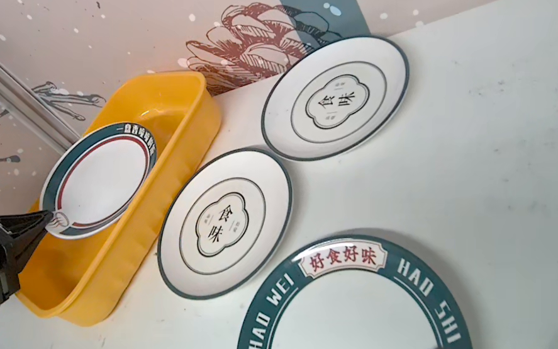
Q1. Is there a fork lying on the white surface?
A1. No, there is no fork on the white surface.

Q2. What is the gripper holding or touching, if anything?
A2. The rim of a plate

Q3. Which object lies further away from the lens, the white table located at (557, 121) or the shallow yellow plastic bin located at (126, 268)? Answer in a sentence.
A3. Of the white table located at (557, 121) and the shallow yellow plastic bin located at (126, 268), the camera is farther from the shallow yellow plastic bin.

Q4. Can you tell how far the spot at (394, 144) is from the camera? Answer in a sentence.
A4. Seen from the camera, the spot at (394, 144) lies at a depth of 446 mm.

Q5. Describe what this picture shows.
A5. Three round plates with Chinese characters lie on a white surface beside a yellow bin that has another plate in it, with a black gripper at the left edge.

